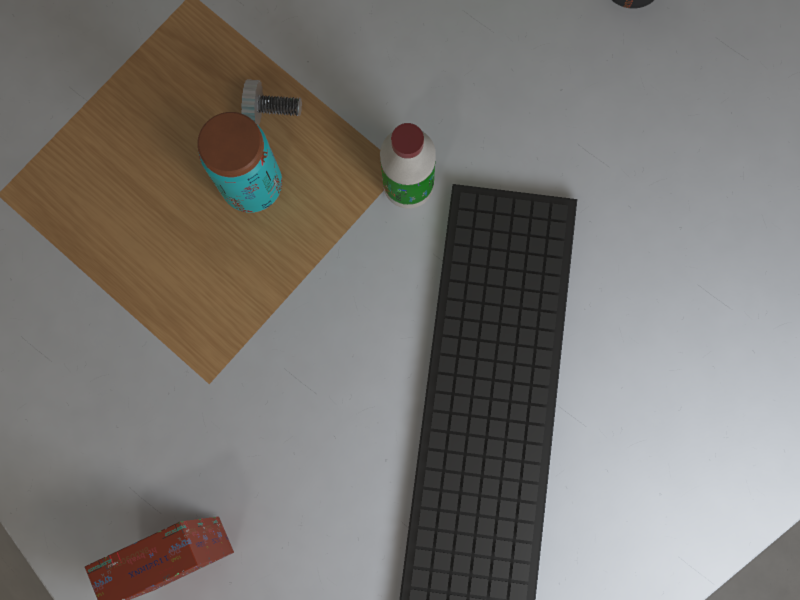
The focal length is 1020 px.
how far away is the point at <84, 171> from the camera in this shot about 1078 millimetres
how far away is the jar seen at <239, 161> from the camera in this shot about 939 millimetres
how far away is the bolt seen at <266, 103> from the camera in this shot about 1057 millimetres
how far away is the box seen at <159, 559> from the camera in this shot about 835 millimetres
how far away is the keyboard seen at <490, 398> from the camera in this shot about 1013 millimetres
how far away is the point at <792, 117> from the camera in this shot about 1077 millimetres
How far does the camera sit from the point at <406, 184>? about 981 millimetres
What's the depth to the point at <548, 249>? about 1037 millimetres
